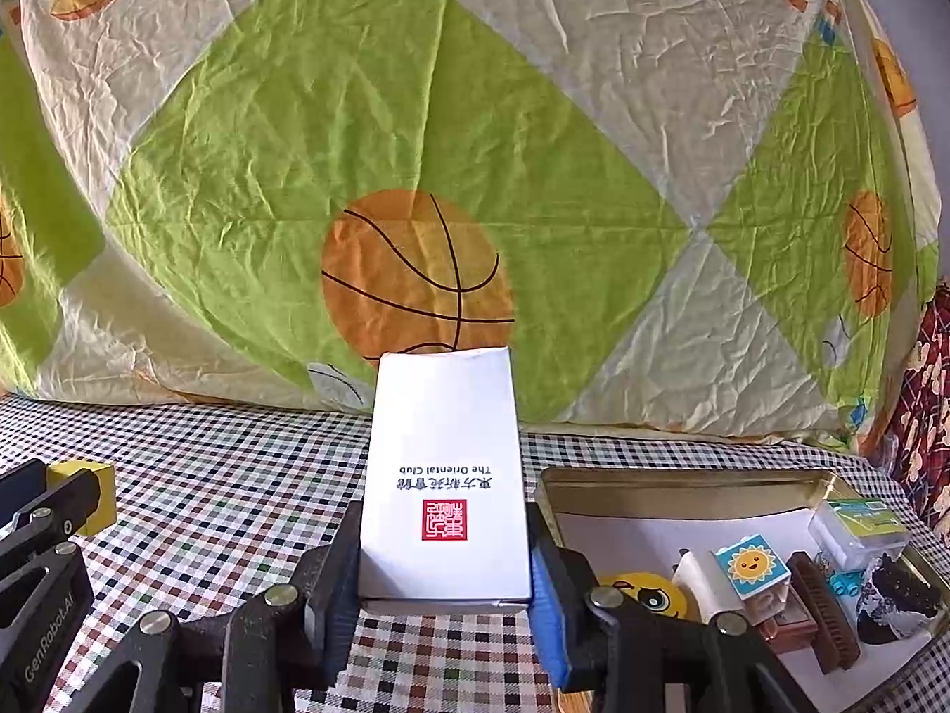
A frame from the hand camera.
Operator: Which way does the sun block at [752, 569] travel if it's shoved inward, toward the photo's middle, right or left?
Robot: Left.
Operator: In a right-to-left scan of the image, is the gold tray at [668, 481] met before or after the midpoint?
Robot: Before.
Operator: After the wrist spins the camera 180 degrees about its viewing axis, where does the sun block at [752, 569] appear, right or left?
Robot: Left.
Operator: If the camera rolled a full turn around its lens axis, which side of the image would the gold tray at [668, 481] be on, right or left?
Robot: Right.
